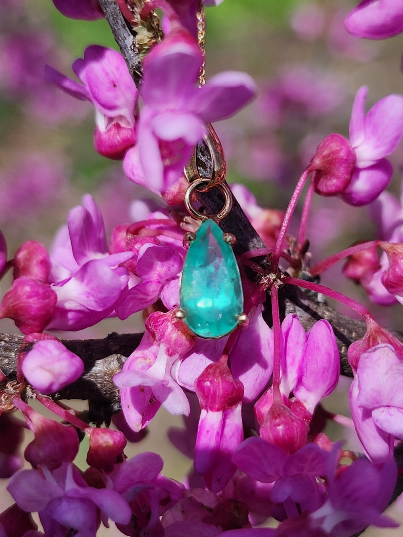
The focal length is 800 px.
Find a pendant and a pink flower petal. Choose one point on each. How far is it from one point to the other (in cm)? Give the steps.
Pendant: pixel (211, 279), depth ≈ 7.8 cm
Pink flower petal: pixel (108, 81), depth ≈ 8.8 cm
Gap across the image ≈ 2.4 cm
Depth gap = 8.8 − 7.8 = 1.0 cm
Straight-line distance = √(gap across the image² + depth gap²) = √(2.4² + 1.0²) = 2.6 cm
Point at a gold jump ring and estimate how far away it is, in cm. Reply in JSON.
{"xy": [206, 216], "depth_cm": 8.4}
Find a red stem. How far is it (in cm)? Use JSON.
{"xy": [275, 344], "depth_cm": 8.1}
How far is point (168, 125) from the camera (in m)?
0.070
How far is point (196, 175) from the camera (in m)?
0.084
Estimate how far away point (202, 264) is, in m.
0.078
